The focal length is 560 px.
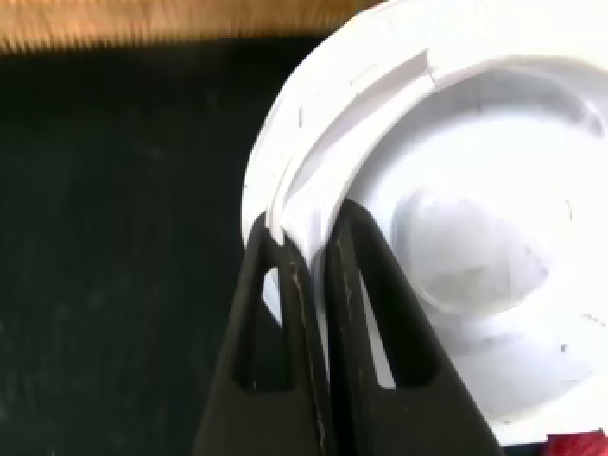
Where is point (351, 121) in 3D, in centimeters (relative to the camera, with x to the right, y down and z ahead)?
(0.9, -2.1, 11.2)

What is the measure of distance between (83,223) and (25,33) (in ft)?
0.228

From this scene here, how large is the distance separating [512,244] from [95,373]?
0.533 feet

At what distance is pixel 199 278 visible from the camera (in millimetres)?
219

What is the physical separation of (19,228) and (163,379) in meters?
0.081

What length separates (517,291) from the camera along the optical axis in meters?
0.138

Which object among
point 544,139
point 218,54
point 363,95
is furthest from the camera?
point 218,54

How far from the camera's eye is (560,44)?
0.369 ft

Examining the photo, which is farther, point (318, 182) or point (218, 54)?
point (218, 54)

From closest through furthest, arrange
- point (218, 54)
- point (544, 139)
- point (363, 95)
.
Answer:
point (363, 95) → point (544, 139) → point (218, 54)

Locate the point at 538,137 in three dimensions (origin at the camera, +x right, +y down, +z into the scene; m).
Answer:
(0.053, -0.020, 0.131)

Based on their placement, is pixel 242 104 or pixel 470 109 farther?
pixel 242 104

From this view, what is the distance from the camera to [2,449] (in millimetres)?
210

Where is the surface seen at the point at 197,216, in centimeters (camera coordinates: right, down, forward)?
(-4.2, -0.4, 21.6)

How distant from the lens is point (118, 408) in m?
0.218

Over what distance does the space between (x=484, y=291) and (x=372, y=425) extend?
2.99 inches

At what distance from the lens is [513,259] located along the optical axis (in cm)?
13.7

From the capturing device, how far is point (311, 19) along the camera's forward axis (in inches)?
7.78

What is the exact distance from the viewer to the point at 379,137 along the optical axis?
0.368 ft

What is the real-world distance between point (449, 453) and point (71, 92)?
0.186 metres

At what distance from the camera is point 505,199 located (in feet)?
0.443

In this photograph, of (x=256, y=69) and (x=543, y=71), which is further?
(x=256, y=69)

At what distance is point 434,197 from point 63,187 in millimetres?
141
